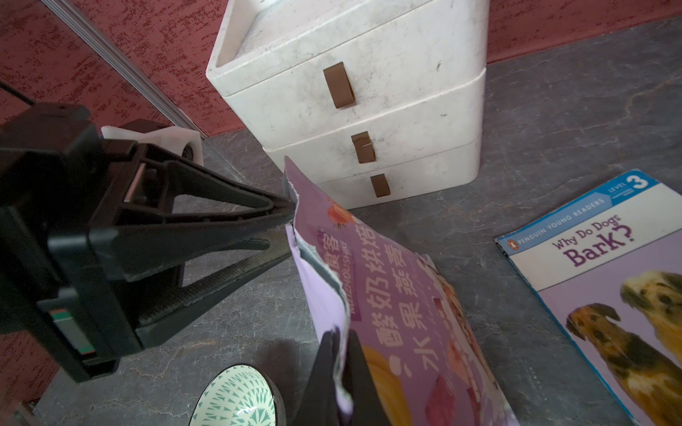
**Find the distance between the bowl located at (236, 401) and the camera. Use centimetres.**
29.4

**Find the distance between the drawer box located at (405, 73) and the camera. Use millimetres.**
228

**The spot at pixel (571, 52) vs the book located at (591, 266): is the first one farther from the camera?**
yes

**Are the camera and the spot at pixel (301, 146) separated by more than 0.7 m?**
no

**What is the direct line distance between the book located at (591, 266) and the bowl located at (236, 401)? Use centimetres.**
41.7

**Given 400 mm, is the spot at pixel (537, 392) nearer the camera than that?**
yes

